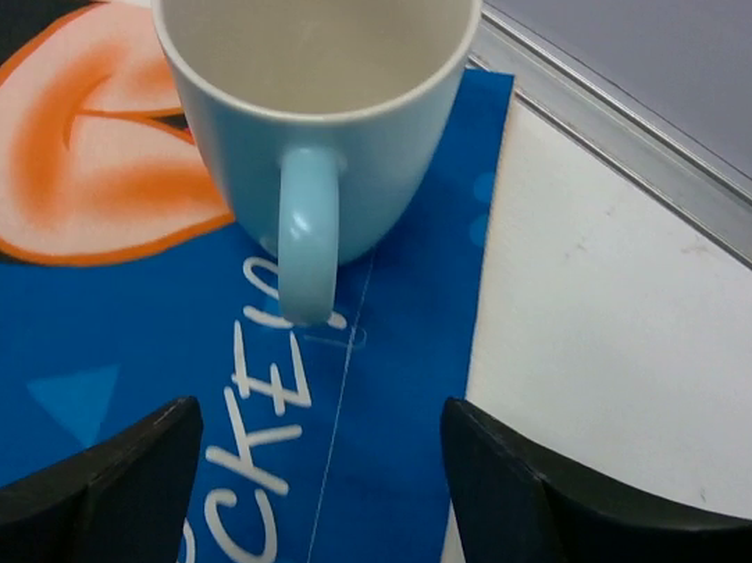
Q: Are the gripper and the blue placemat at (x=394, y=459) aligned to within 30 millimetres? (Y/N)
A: N
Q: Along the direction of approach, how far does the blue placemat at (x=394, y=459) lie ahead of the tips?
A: 12 millimetres
